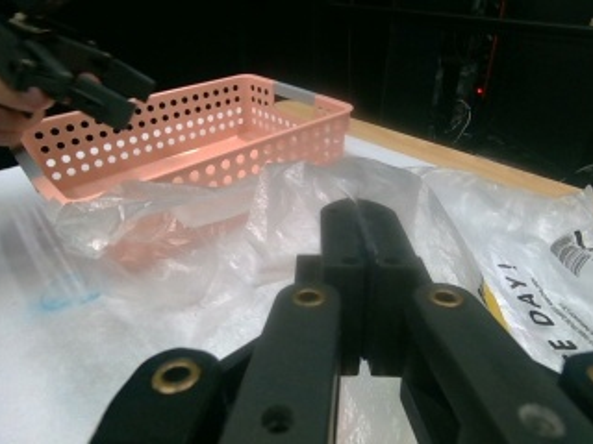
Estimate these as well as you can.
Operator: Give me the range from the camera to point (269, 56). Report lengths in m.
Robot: About 1.501 m.
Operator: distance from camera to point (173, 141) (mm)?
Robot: The camera is 526 mm from point (173, 141).
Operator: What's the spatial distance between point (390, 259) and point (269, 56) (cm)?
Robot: Somewhere around 155.5 cm.
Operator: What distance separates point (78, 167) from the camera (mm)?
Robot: The depth is 462 mm.
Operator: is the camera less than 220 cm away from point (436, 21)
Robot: Yes.
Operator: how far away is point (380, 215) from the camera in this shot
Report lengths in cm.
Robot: Approximately 10.8 cm.
